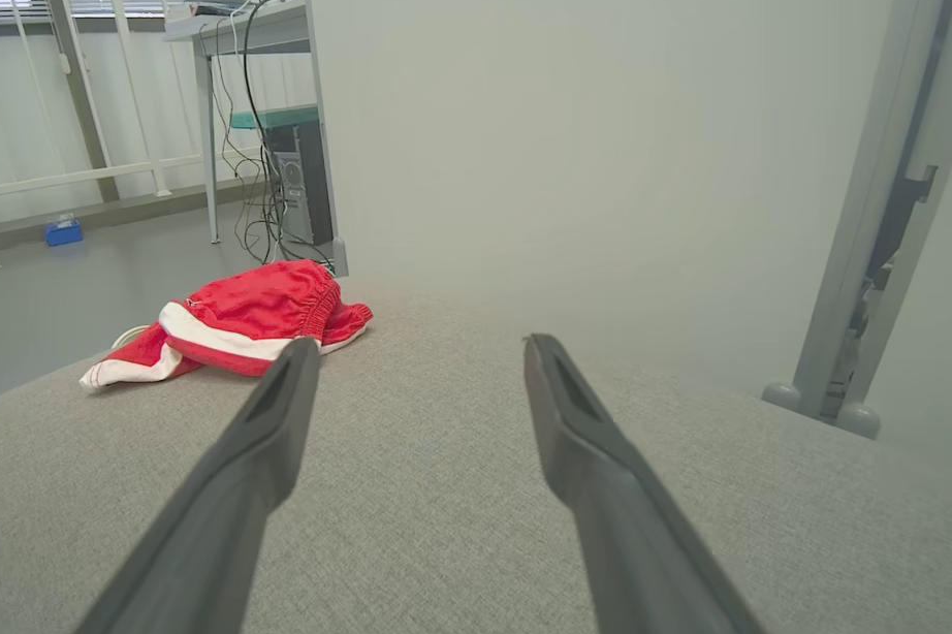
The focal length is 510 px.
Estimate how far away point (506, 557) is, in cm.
23.9
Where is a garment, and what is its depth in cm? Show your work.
Location: (229, 328)
Endpoints: (81, 378), (340, 295)
Size in pixels = sqrt((340 - 81)^2 + (378 - 295)^2) = 272 px
Physical size: about 21.8 cm
Depth = focal length * physical size / size in pixels = 510 * 21.8 / 272 = 40.9 cm
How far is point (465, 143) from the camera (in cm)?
83.6
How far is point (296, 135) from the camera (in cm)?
183.9
